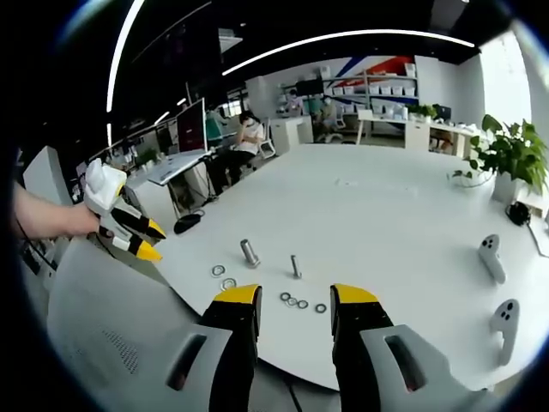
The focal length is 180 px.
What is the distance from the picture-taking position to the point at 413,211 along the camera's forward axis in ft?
1.417

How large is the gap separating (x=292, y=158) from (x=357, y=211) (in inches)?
24.79

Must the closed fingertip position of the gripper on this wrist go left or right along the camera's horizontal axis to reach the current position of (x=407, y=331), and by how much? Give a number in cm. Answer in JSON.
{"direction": "right", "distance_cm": 3.7}

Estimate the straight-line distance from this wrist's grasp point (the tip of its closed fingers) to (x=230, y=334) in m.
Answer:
0.079

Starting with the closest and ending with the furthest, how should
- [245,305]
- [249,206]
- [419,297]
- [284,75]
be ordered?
[245,305] → [419,297] → [249,206] → [284,75]

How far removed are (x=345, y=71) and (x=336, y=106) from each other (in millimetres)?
1241

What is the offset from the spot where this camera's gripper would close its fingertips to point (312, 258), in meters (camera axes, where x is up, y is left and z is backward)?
(-0.052, -0.038, -0.241)

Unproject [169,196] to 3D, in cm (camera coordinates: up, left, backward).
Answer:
(12.8, 147.3, -190.2)

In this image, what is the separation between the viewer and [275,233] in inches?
18.14

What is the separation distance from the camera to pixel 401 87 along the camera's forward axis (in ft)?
11.506

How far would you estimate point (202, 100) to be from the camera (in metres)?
0.617

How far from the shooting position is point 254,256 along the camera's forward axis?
368 millimetres

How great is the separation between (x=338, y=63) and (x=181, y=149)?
5.806 metres

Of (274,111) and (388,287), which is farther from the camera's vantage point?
(274,111)

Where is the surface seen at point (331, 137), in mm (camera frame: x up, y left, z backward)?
(1833, -1124, -4478)

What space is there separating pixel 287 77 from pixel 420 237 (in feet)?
21.361

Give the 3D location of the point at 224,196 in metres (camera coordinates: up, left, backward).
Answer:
(0.047, 0.268, -0.726)

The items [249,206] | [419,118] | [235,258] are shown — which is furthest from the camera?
[419,118]

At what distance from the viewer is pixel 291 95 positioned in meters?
4.650

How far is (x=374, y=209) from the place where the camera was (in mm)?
475

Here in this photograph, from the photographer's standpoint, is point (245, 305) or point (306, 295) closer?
point (245, 305)

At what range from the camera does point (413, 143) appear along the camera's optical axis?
224.8 centimetres

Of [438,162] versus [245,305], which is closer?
[245,305]

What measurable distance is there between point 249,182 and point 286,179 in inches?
6.97

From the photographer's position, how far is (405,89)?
3468mm

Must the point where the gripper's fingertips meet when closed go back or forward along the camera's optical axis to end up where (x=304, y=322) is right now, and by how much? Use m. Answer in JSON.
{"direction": "forward", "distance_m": 0.123}

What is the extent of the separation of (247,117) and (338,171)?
2217mm
